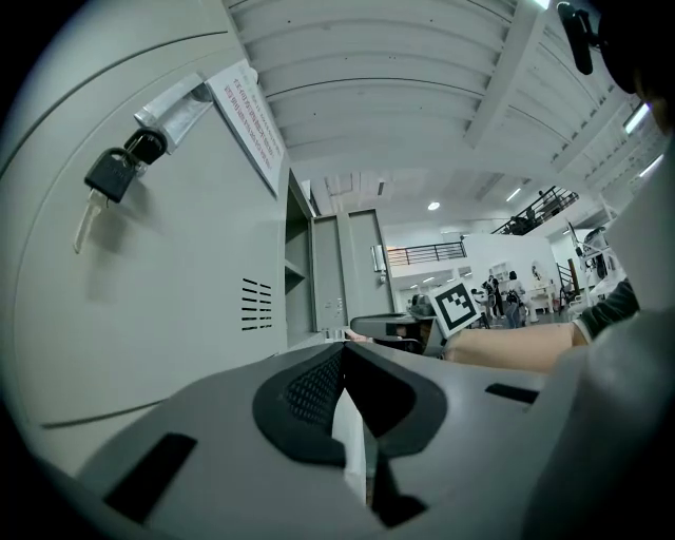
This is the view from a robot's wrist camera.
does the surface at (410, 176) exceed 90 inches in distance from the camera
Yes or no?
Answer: yes
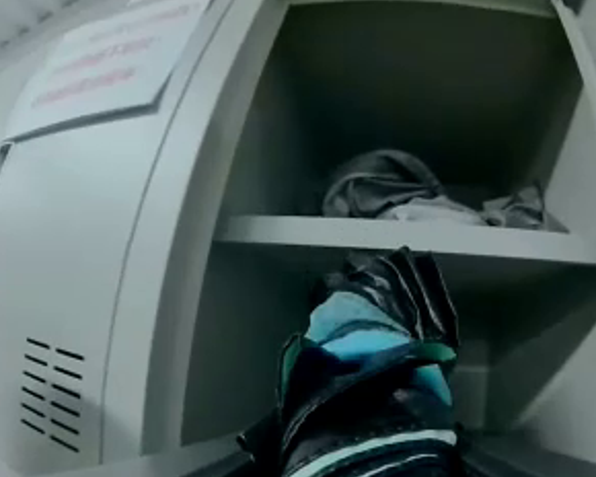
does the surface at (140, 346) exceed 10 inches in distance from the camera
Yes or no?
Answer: no
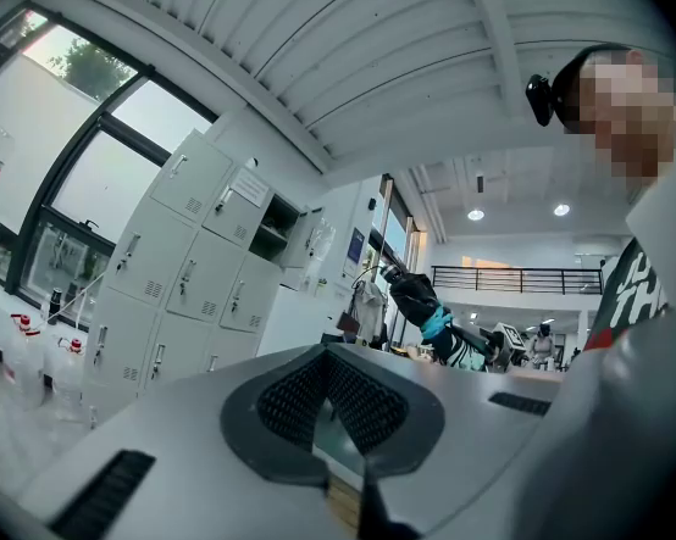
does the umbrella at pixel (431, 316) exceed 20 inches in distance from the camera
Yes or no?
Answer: no
